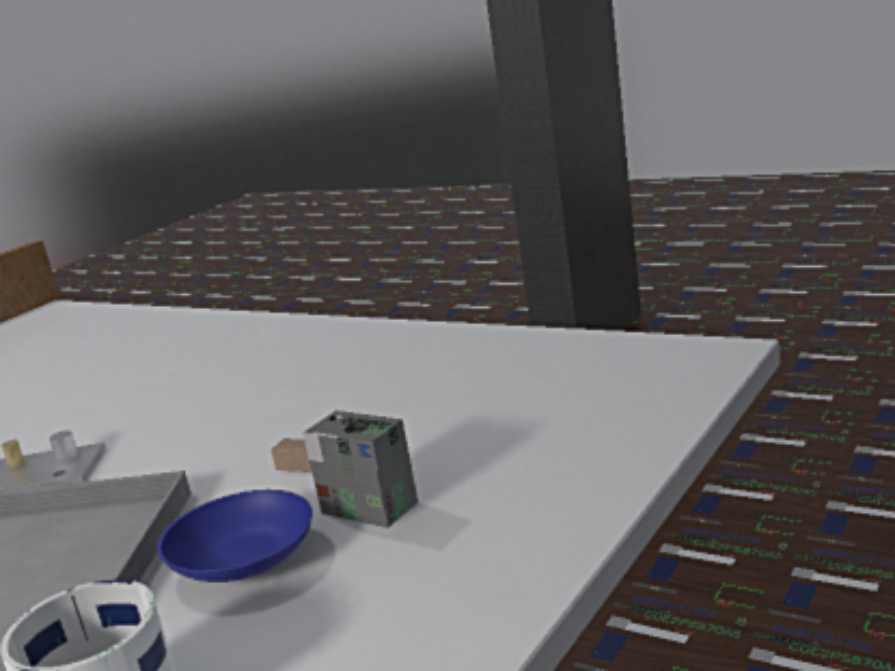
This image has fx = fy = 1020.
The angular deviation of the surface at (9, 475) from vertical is 88°.
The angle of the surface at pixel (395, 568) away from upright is 90°.
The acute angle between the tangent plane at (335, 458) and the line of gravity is 0°.
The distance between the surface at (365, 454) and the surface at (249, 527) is 129 mm.
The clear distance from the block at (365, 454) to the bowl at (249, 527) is 18 mm.
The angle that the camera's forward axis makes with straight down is 71°.
